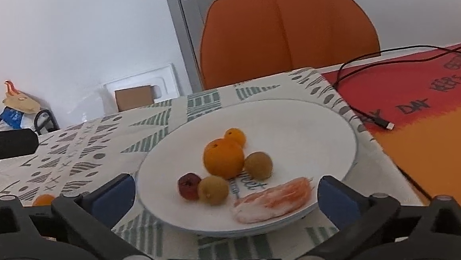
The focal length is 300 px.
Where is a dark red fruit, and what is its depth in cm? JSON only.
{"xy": [188, 186], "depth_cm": 26.1}
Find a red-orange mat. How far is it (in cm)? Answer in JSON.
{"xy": [454, 129], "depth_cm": 26.3}
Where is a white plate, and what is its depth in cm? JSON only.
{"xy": [316, 129], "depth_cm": 29.1}
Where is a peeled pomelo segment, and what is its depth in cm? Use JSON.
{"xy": [272, 199], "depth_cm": 21.5}
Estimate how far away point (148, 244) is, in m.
0.231
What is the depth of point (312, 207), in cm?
18.2
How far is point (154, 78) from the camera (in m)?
1.735
